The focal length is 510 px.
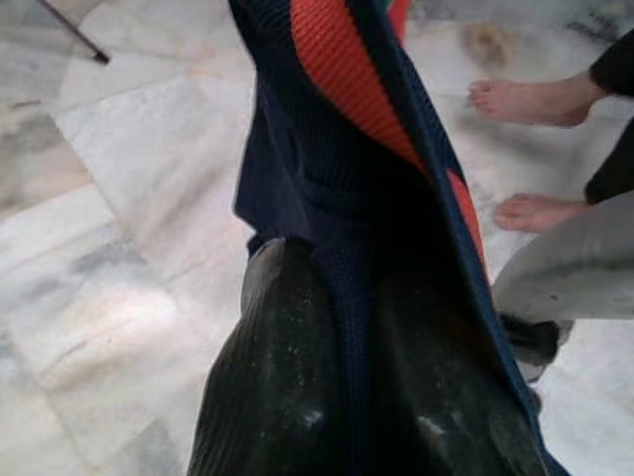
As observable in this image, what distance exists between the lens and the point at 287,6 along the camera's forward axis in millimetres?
64

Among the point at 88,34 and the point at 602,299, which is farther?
the point at 88,34

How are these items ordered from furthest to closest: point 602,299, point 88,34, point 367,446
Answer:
point 88,34 → point 602,299 → point 367,446

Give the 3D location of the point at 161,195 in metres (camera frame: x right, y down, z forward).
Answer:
(-0.324, -0.089, 1.033)

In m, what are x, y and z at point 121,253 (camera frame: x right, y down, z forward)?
(-0.384, 0.031, 0.975)

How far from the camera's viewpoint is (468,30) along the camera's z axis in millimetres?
1300

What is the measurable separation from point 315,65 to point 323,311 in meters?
0.031

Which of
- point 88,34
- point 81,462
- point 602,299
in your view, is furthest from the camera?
point 88,34

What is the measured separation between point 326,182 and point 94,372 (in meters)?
0.922

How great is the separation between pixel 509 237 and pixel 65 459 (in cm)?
91.5

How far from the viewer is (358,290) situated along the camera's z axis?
7.0cm

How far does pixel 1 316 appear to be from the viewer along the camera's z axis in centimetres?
91.7

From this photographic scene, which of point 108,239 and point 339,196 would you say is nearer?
point 339,196

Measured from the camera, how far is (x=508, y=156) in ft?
3.730

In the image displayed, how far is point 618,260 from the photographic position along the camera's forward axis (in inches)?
13.66

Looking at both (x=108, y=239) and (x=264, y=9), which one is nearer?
(x=264, y=9)

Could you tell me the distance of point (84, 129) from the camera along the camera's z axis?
43.60 inches

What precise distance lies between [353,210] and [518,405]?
3.4 centimetres

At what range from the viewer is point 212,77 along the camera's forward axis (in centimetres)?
117.3

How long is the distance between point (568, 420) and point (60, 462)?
861 millimetres

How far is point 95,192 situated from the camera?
3.392ft

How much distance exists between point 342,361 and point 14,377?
99.5 centimetres

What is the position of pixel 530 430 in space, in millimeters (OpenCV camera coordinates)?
(25, 22, 59)
